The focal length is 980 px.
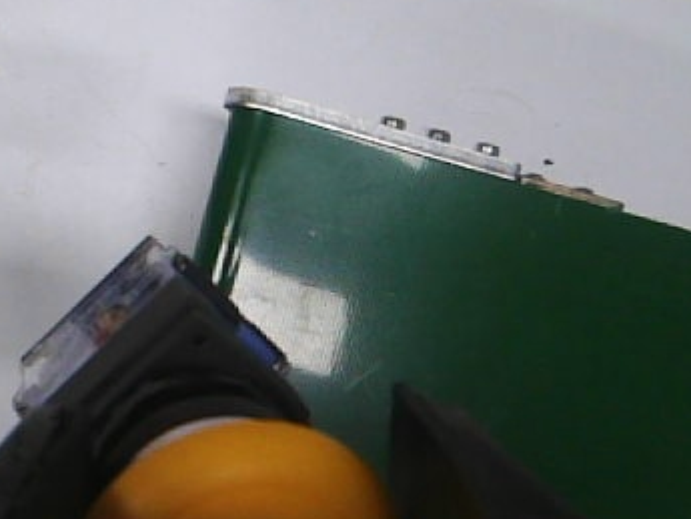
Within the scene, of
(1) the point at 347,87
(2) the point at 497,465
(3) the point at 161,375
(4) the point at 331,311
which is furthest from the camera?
(1) the point at 347,87

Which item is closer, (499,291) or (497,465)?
(497,465)

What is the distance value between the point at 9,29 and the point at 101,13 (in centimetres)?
3.0

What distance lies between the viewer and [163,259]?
0.509 feet

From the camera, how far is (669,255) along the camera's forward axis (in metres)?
0.29

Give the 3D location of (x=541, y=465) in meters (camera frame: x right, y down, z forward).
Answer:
(0.054, 0.057, 0.282)

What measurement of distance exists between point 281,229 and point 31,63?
0.11m

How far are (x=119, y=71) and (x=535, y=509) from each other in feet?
0.84

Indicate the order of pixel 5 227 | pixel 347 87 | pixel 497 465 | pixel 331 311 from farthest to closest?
1. pixel 347 87
2. pixel 5 227
3. pixel 331 311
4. pixel 497 465

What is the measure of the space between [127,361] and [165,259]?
0.066ft

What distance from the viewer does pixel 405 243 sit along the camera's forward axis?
27.0 centimetres

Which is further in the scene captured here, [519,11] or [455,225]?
[519,11]

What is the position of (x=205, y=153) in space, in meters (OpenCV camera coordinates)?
(-0.047, -0.036, 0.325)

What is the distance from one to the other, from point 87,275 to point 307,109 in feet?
0.33

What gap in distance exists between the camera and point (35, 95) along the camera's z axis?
31.0 centimetres

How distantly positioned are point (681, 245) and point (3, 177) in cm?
20.6

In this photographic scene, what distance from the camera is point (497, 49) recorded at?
35.0cm

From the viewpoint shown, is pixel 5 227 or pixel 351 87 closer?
pixel 5 227

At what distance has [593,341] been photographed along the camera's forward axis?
28.4 cm

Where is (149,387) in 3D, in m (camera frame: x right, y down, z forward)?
(-0.029, 0.019, 0.141)

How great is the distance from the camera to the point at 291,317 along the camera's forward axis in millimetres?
263

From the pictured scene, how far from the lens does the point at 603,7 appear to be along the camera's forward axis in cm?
36.0

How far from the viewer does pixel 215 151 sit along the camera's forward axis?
32.5cm
